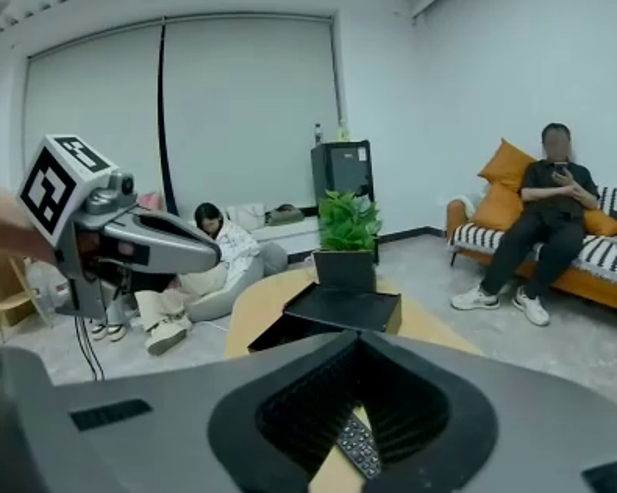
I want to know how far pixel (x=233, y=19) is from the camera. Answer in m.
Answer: 1.778
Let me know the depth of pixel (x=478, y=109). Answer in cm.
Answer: 160.3
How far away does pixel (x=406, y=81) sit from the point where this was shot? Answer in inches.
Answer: 82.0
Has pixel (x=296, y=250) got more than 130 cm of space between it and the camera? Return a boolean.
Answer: true
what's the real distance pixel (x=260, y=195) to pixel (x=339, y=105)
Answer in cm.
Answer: 124.1
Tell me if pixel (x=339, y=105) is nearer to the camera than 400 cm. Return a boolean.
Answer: true
